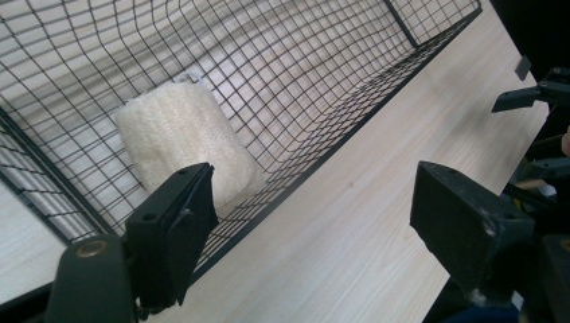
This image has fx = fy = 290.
Prompt: Which of pixel (399, 121) and pixel (104, 58) is the camera farther from? Reply in plain English.
Response: As for pixel (399, 121) and pixel (104, 58), the farther away is pixel (399, 121).

Prompt: Give a pixel on a sponge, and its distance along the optical axis in metres.
Response: (184, 144), 0.156 meters

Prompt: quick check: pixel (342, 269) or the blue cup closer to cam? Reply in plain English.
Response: I can't answer that: there isn't a blue cup in the photo.

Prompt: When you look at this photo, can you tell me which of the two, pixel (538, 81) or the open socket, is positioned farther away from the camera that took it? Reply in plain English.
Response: I'd need a view that shows the open socket, and this one doesn't.

